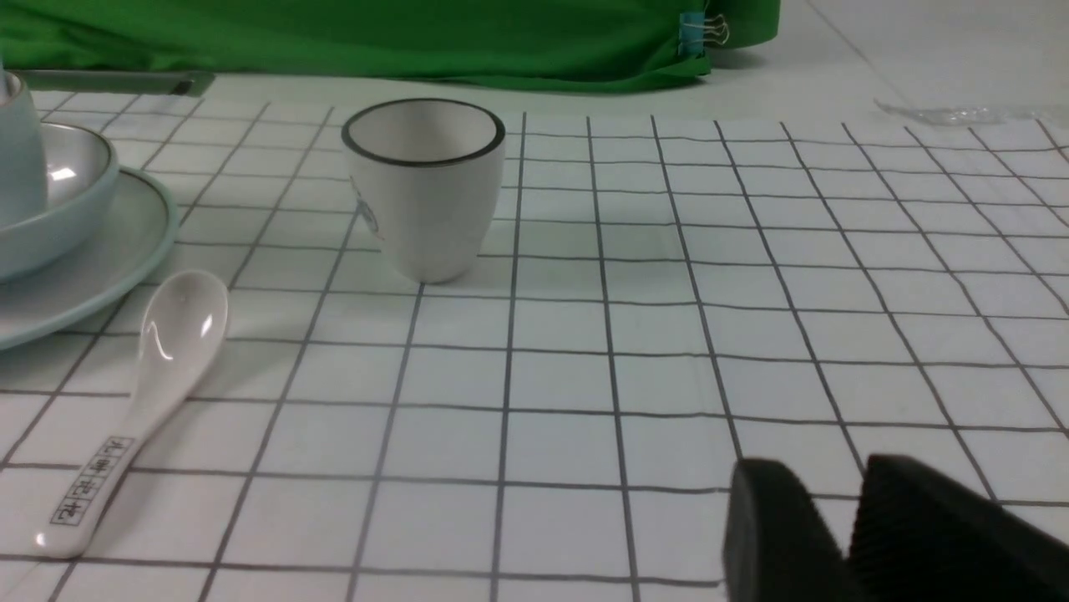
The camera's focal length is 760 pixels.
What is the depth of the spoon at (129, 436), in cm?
31.0
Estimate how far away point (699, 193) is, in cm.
48.0
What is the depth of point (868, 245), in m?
0.437
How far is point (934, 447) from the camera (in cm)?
31.3
